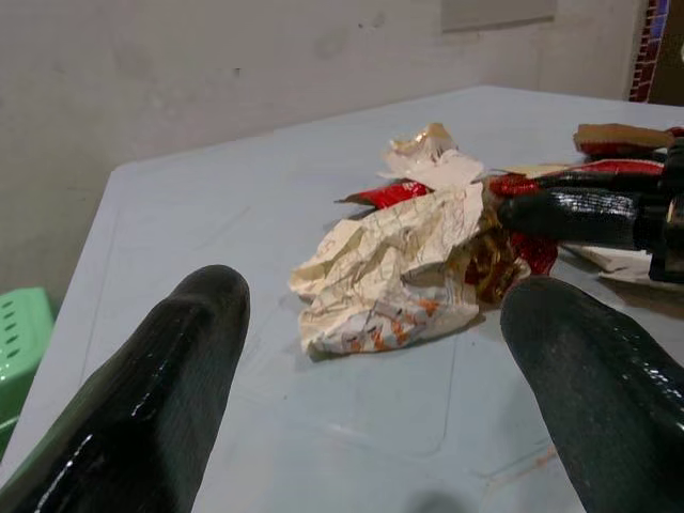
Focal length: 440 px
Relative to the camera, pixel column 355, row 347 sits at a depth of twenty-three centimetres.
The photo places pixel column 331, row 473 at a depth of seventeen centimetres.
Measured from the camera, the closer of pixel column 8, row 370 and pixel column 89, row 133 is pixel column 8, row 370.
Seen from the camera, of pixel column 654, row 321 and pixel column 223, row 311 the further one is pixel column 654, row 321.
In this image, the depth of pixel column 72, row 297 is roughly thirty-four centimetres.
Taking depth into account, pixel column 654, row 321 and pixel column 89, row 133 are ninety-three centimetres apart.
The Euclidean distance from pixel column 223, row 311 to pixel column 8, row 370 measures sixty centimetres.
